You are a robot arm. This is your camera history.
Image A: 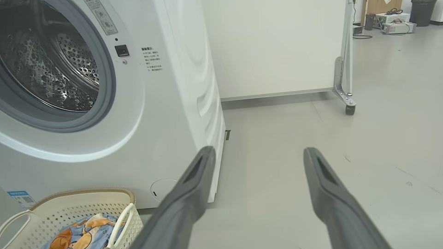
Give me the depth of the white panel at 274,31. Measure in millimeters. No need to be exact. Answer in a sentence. The distance from the camera to the white panel at 274,31 comes out to 873 millimetres.
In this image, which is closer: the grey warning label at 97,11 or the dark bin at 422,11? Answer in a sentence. Between the dark bin at 422,11 and the grey warning label at 97,11, the nearer to the camera turns out to be the grey warning label.
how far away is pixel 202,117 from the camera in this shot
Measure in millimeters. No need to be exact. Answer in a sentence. Pixel 202,117 lies at roughly 568 millimetres from the camera.
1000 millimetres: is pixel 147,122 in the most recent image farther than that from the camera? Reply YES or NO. NO
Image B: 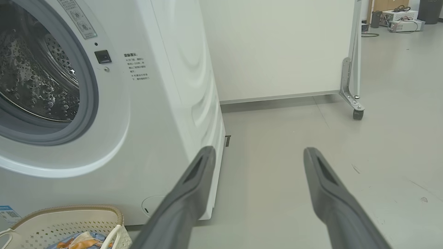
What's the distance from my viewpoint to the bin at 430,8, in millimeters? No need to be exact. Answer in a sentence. The camera depth at the bin at 430,8 is 1890 millimetres.
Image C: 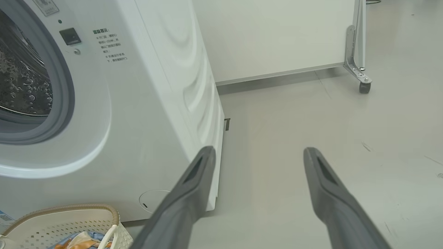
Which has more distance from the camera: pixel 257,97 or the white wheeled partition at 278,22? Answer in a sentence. Of the white wheeled partition at 278,22 and pixel 257,97, the more remote from the camera is pixel 257,97.
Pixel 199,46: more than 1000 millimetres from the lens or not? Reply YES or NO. NO
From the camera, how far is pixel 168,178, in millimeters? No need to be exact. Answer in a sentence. Pixel 168,178 sits 441 millimetres from the camera.
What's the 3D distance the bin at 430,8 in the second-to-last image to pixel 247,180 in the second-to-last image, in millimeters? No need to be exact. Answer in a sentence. The distance from the bin at 430,8 in the second-to-last image to pixel 247,180 in the second-to-last image is 2586 millimetres.
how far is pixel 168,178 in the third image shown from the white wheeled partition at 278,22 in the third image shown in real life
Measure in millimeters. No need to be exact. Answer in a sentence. From the white wheeled partition at 278,22 in the third image shown to pixel 168,178 in the third image shown it is 637 millimetres.
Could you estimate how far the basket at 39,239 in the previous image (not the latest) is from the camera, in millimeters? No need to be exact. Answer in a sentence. The camera sees the basket at 39,239 in the previous image (not the latest) at a depth of 514 millimetres.
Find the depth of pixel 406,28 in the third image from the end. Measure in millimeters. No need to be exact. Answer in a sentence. The distance from the camera to pixel 406,28 in the third image from the end comes out to 1894 millimetres.
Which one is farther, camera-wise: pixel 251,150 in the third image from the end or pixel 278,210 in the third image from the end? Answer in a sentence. Out of pixel 251,150 in the third image from the end and pixel 278,210 in the third image from the end, the one further from the camera is pixel 251,150 in the third image from the end.
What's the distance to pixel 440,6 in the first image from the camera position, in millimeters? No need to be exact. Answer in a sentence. Pixel 440,6 in the first image sits 1917 millimetres from the camera.
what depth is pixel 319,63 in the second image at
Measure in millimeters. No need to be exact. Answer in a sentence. Pixel 319,63 in the second image is at a depth of 863 millimetres.
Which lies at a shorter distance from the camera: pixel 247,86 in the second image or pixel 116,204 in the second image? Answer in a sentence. In the depth comparison of pixel 247,86 in the second image and pixel 116,204 in the second image, the closer one is pixel 116,204 in the second image.
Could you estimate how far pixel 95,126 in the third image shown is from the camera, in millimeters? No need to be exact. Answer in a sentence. Pixel 95,126 in the third image shown appears at a camera distance of 391 millimetres.
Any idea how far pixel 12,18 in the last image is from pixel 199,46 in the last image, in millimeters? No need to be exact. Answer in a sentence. The distance from pixel 12,18 in the last image to pixel 199,46 in the last image is 373 millimetres.
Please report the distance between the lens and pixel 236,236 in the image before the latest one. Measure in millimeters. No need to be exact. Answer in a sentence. The z-distance from the camera to pixel 236,236 in the image before the latest one is 514 millimetres.
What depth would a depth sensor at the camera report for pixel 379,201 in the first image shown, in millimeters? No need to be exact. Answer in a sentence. Seen from the camera, pixel 379,201 in the first image shown lies at a depth of 516 millimetres.
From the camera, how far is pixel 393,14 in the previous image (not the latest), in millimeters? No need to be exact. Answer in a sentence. Looking through the camera, pixel 393,14 in the previous image (not the latest) is about 1923 millimetres away.
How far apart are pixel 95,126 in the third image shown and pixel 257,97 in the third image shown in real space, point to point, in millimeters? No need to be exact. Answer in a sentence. A string stretched from pixel 95,126 in the third image shown to pixel 257,97 in the third image shown would measure 640 millimetres.
